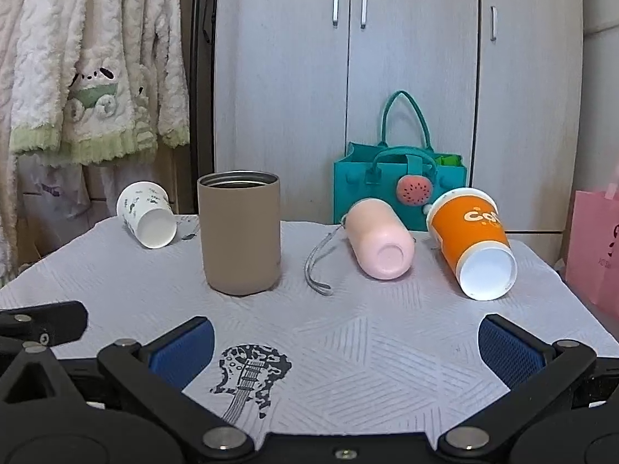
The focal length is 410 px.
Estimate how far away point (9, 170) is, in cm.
75.0
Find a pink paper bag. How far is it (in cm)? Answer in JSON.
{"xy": [613, 266], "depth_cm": 79.4}
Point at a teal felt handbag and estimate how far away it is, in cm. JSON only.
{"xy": [371, 171], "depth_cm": 88.2}
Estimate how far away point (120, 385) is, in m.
0.066
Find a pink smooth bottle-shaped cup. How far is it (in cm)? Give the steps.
Pixel: (383, 246)
Endpoints: (355, 254), (402, 223)
Span in the image = sqrt((402 - 355)^2 + (254 - 223)^2) = 56 px
Physical span: about 5.7 cm
Distance = focal length * physical span / span in the image = 410 * 5.7 / 56 = 41.7 cm
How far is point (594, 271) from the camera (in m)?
0.874
